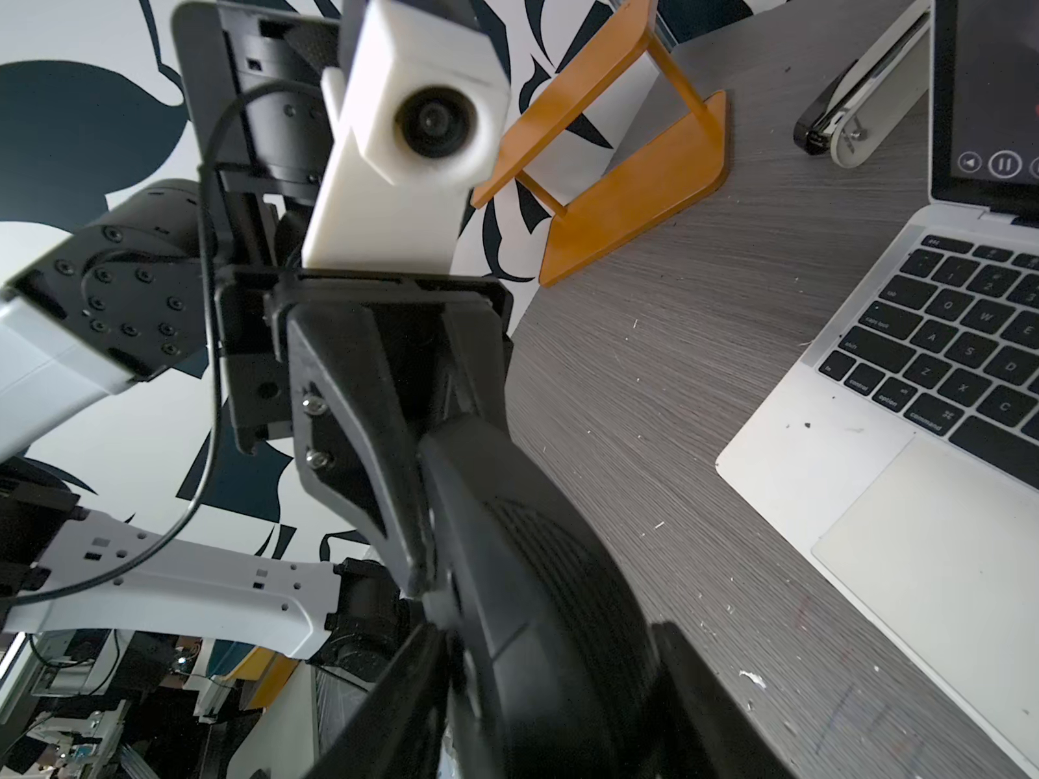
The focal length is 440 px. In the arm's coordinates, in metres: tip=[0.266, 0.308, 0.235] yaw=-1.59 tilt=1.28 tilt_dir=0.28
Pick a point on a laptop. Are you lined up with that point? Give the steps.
Laptop: pixel (969, 450)
Going straight down, the gripper lands at: (869, 722)
Gap right in the picture ≈ 0.092 m
Gap up in the picture ≈ 0.102 m
Picture right, in the arm's axes = (cos(yaw), sin(yaw)) = (cos(-1.59), sin(-1.59)) = (-0.019, -1.000)
Picture up, in the arm's axes = (-sin(yaw), cos(yaw)) = (1.000, -0.019)
Move = gap right × picture right + gap up × picture up = 0.092 × (-0.019, -1.000) + 0.102 × (1.000, -0.019) = (0.100, -0.094) m
Goal = tip + move = (0.266, 0.308) + (0.100, -0.094) = (0.366, 0.214) m
Distance to move = √(0.100² + (-0.094)²) = 0.137 m
Lined up (within 0.02 m)? 0.137 ≥ 0.02, so no
